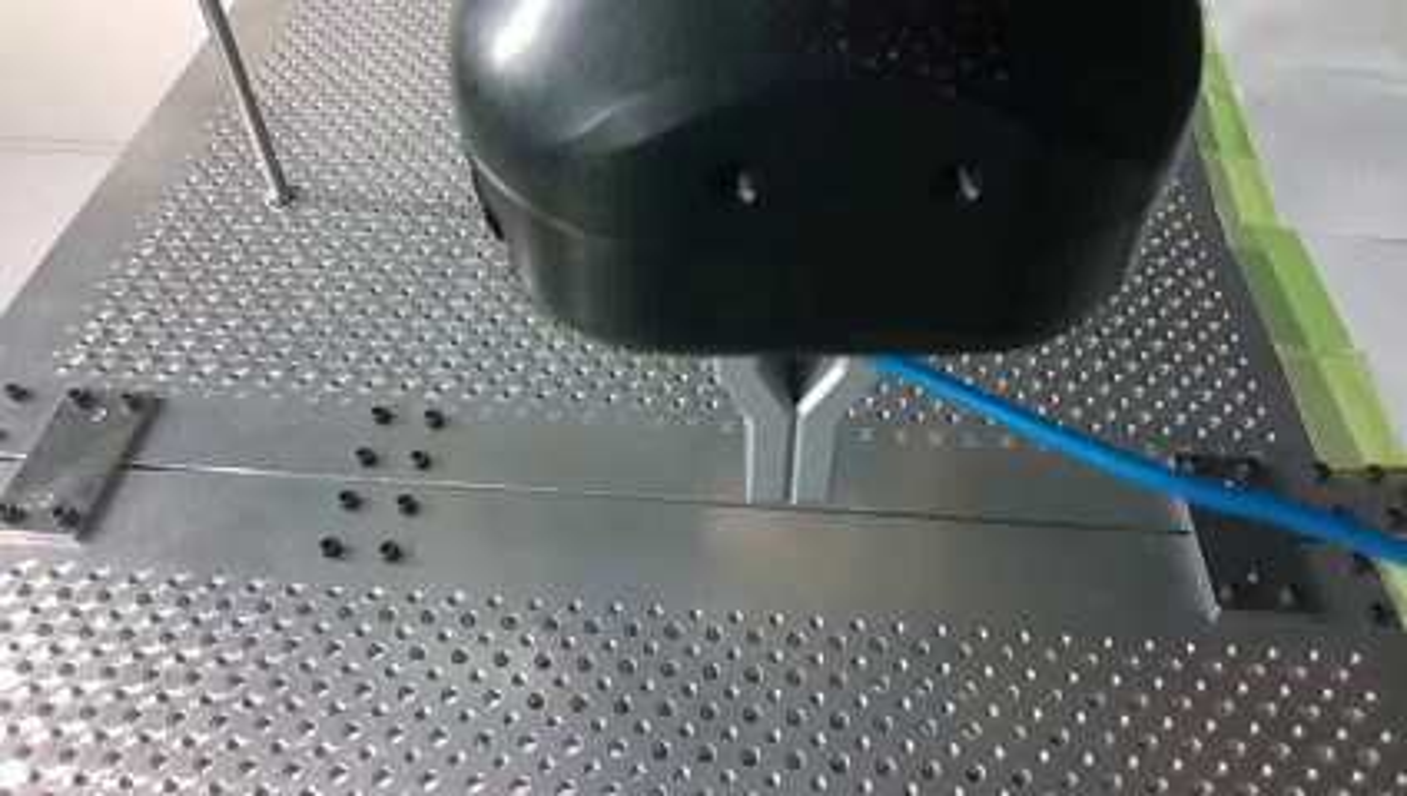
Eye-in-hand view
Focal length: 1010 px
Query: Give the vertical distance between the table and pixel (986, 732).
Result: It's 0.0 cm up.
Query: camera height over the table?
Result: The camera is at 43.9 cm.
